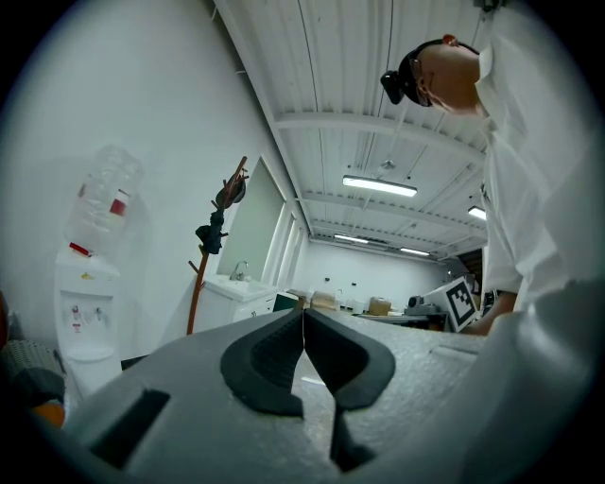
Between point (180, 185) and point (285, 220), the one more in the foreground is point (180, 185).
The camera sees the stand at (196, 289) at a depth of 0.67 m.
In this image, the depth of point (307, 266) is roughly 5.23 m.
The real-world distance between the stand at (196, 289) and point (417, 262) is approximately 6.40 m.
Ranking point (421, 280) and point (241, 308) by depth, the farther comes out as point (421, 280).
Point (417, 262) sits 4.61 m from the camera.
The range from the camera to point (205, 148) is 0.92 m.
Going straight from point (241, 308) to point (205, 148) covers 1.40 m.
